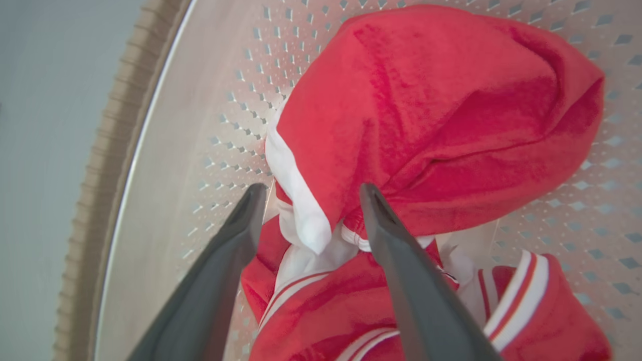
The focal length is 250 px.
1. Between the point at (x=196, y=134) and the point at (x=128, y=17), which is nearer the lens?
The point at (x=196, y=134)
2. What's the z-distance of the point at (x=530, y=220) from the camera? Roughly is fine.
164 mm
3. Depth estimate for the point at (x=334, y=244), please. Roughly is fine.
178 mm
